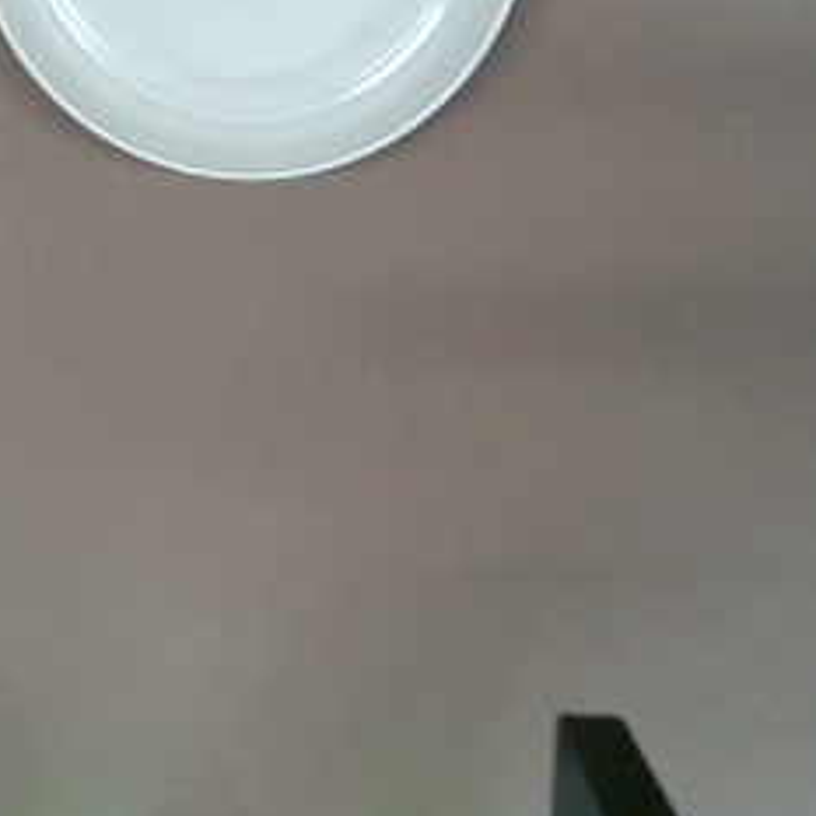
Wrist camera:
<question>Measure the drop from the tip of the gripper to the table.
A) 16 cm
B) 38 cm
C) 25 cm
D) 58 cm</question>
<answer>B</answer>
